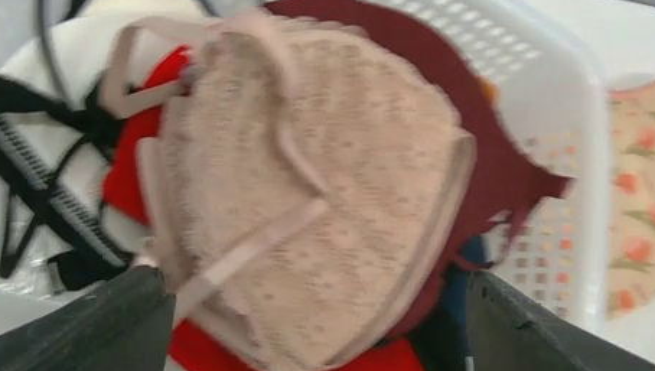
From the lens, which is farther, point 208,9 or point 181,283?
point 208,9

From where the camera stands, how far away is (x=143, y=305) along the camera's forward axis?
12.9 centimetres

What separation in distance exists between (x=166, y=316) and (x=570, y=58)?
32.4 centimetres

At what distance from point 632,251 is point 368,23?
332 mm

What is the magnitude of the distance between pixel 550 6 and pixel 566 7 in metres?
0.02

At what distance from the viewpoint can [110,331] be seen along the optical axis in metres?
0.11

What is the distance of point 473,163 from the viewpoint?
310 mm

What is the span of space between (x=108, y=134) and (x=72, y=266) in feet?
0.21

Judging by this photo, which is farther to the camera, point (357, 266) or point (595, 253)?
point (595, 253)

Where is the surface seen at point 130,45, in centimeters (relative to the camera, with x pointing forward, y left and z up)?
(22.8, 7.1, 5.0)

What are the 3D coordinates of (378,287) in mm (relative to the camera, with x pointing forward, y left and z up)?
(266, -22, -44)

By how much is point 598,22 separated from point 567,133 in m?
0.24

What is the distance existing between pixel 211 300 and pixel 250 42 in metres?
0.10

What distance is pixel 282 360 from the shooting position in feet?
0.81

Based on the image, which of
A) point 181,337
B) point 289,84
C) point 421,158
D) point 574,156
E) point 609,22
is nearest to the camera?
point 289,84

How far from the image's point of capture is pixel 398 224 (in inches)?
10.84

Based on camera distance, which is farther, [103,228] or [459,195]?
[459,195]

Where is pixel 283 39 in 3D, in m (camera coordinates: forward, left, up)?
(0.230, 0.016, 0.053)

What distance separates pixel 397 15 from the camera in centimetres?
30.2

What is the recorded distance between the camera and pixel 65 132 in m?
0.26

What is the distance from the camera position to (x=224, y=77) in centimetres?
22.7

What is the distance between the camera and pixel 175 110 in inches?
9.83

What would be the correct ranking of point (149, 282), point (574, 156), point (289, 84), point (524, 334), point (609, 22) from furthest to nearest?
point (609, 22) → point (574, 156) → point (289, 84) → point (149, 282) → point (524, 334)
